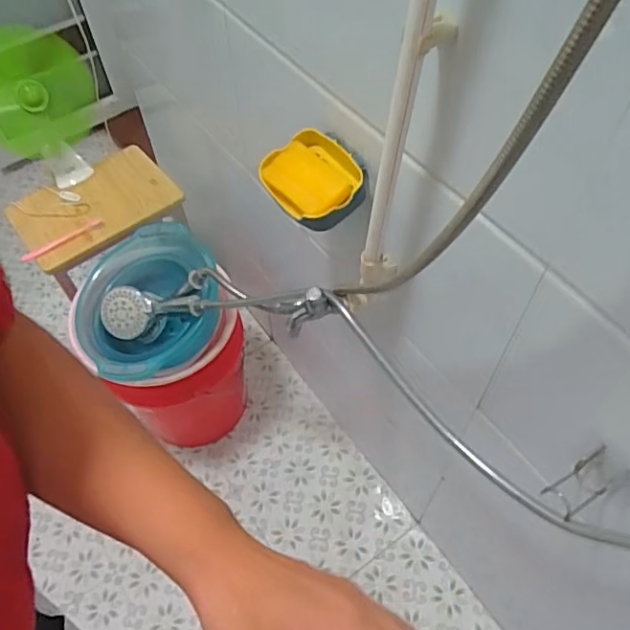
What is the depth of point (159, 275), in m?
1.03
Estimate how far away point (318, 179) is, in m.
0.67
